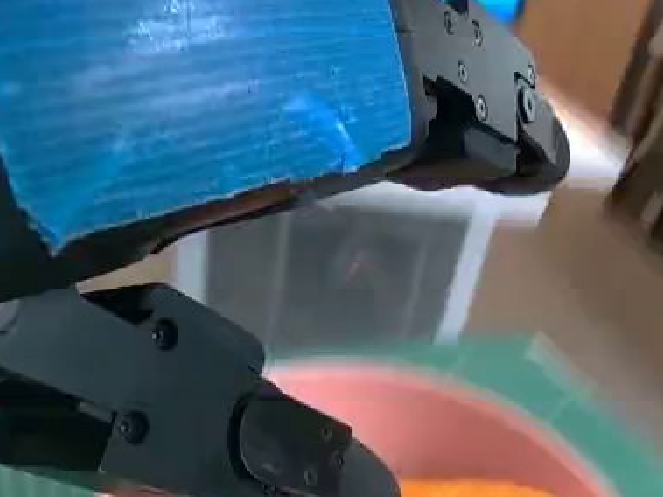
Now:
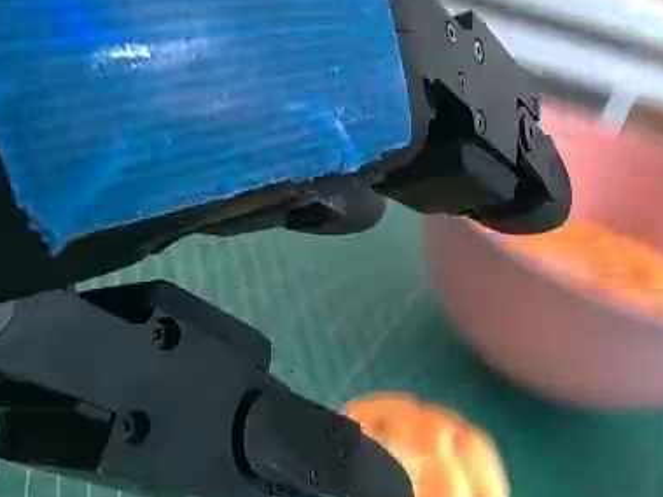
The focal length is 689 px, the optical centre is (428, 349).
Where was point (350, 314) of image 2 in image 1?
out of view
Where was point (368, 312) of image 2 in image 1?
out of view
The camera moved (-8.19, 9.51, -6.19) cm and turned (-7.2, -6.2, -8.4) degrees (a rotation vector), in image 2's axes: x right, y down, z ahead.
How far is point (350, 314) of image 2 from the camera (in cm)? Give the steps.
Match in image 1: out of view, so can't triangulate
Depth ≈ 35.4 cm
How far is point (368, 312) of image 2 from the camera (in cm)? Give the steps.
Match in image 1: out of view, so can't triangulate
Depth ≈ 36.0 cm
